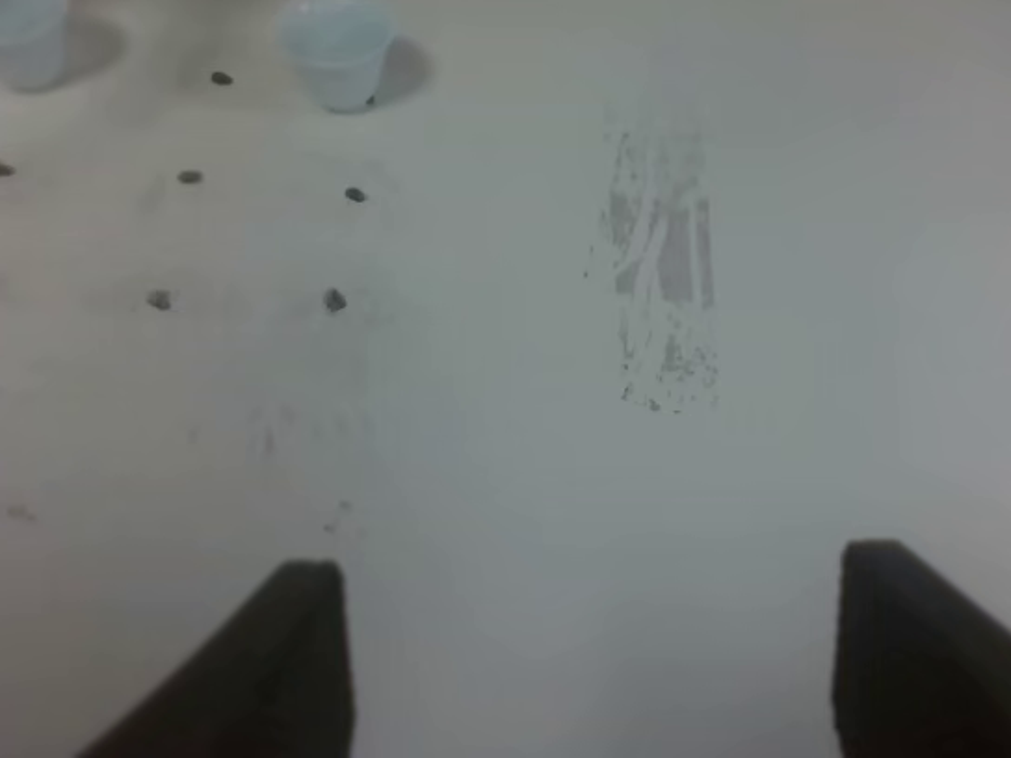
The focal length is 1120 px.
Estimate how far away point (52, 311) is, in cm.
46.9
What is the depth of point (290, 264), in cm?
48.9
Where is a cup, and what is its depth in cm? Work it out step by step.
Location: (339, 32)
Opposite edges: (285, 51), (385, 51)
Size in the image = 385 − 285 = 100 px
Physical size ≈ 4.9 cm
Depth = focal length × physical size ÷ size in the image = 1120 × 4.9 ÷ 100 = 54.9 cm
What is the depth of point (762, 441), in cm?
43.6
